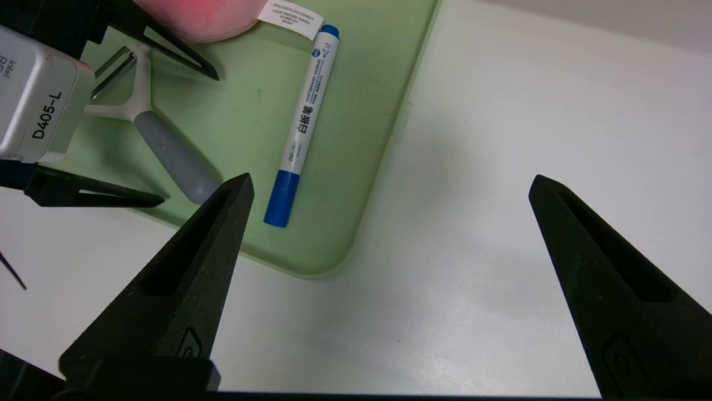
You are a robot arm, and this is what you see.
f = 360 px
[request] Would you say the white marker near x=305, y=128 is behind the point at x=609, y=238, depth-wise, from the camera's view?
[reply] Yes
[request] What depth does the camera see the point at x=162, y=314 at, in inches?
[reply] Roughly 2.7in from the viewpoint.
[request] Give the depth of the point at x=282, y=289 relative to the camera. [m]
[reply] 0.257m, roughly.
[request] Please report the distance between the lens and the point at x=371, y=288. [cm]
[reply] Depth: 24.9cm.
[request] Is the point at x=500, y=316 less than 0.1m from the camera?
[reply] No
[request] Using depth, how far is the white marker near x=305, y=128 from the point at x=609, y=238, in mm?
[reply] Approximately 200mm.
